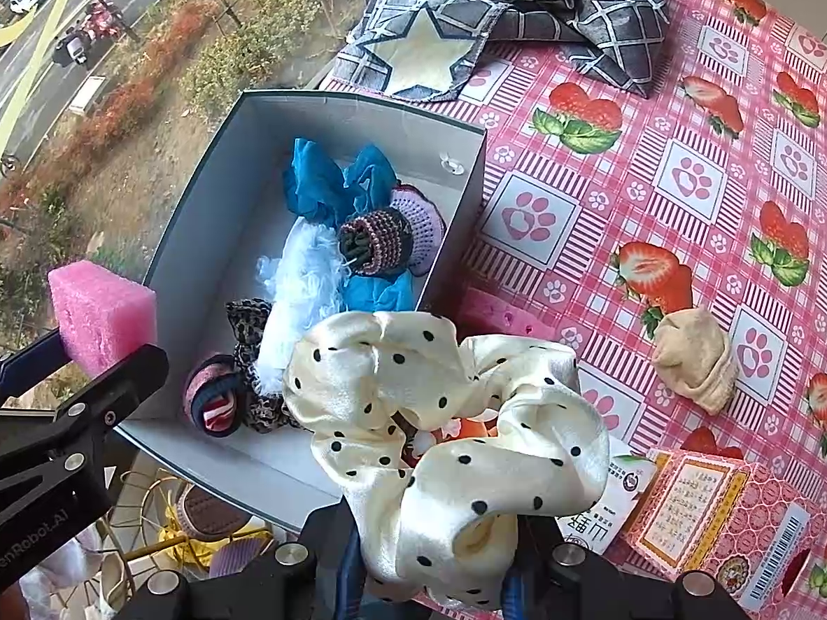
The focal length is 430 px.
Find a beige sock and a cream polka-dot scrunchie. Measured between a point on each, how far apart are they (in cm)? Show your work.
Beige sock: pixel (693, 361), depth: about 28.4 cm
Cream polka-dot scrunchie: pixel (436, 525), depth: about 7.4 cm
Offset across the image: about 19.9 cm
Depth offset = 28.4 - 7.4 = 21.0 cm
Total distance = sqrt(offset across the image^2 + depth offset^2) = sqrt(19.9^2 + 21.0^2) = 28.9 cm
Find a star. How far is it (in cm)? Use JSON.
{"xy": [421, 58], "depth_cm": 35.3}
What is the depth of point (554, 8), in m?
0.323
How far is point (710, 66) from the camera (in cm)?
34.1
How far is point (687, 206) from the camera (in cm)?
33.0
